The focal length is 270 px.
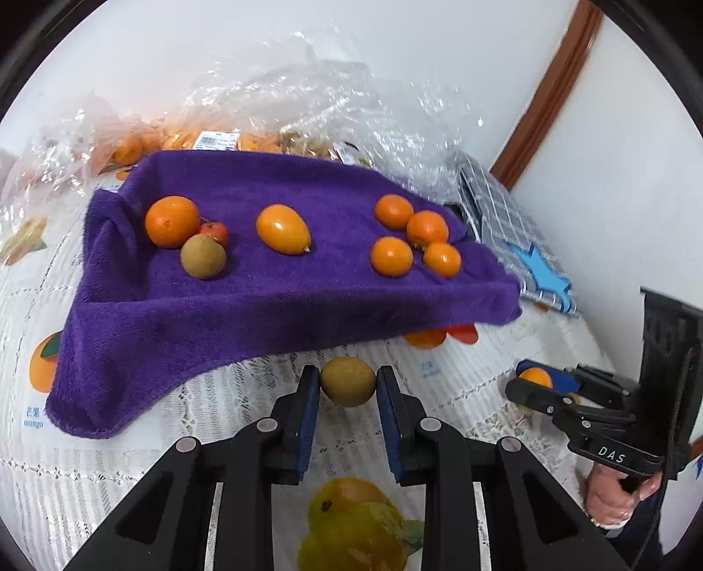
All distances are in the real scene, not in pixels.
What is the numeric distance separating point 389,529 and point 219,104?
18.09 inches

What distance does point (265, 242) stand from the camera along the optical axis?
183 millimetres

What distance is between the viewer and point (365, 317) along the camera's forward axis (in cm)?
15.2

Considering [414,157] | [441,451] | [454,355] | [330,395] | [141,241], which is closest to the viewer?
[441,451]

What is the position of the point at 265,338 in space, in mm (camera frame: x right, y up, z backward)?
(-41, -17, -130)

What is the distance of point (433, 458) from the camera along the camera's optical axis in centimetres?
6.8

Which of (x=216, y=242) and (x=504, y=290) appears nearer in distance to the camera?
(x=216, y=242)

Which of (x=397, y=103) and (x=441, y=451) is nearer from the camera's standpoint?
(x=441, y=451)

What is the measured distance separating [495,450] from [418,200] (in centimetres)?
30.6

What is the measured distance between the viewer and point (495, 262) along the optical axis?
0.249m

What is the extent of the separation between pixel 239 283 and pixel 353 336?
0.256 ft

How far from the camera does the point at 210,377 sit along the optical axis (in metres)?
0.120

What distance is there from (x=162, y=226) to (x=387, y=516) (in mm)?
210

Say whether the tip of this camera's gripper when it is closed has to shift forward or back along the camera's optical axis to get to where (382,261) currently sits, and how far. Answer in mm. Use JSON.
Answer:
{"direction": "forward", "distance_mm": 70}

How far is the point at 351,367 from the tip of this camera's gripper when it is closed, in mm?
17

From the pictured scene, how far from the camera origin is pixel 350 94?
30.2 cm

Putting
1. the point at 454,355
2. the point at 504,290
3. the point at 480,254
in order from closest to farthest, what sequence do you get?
the point at 454,355 < the point at 504,290 < the point at 480,254

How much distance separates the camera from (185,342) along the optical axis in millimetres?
106

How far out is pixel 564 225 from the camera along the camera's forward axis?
0.461 m

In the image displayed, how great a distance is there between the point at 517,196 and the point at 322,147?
1.793 feet

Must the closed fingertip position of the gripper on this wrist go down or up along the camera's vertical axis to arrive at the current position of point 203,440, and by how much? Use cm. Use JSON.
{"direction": "down", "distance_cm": 2.6}

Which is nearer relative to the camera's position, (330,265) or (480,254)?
(330,265)

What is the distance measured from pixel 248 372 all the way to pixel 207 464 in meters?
0.069

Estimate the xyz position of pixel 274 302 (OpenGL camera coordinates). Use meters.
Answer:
(-0.033, 0.001, -0.119)

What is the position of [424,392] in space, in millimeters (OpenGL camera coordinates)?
(48, -54, -159)

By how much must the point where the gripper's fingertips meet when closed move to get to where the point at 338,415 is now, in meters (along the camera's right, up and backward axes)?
(-0.004, -0.022, -0.001)

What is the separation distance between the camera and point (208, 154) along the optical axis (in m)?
0.214
